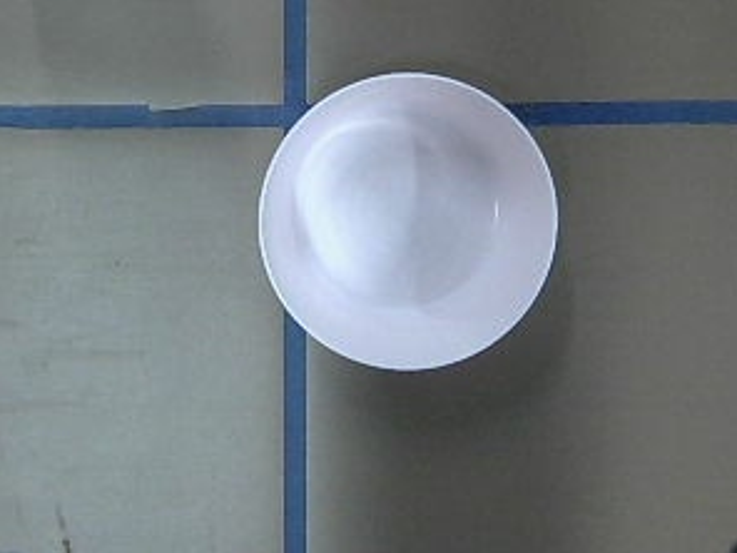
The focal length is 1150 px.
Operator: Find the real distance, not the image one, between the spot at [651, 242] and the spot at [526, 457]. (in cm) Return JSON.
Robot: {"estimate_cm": 10.9}
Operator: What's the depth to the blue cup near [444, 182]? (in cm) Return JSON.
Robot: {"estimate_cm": null}
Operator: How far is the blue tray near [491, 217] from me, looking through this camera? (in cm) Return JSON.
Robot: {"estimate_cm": null}
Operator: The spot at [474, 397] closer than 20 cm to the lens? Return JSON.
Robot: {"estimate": false}
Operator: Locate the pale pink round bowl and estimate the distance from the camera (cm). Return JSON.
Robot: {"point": [407, 217], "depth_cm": 50.6}
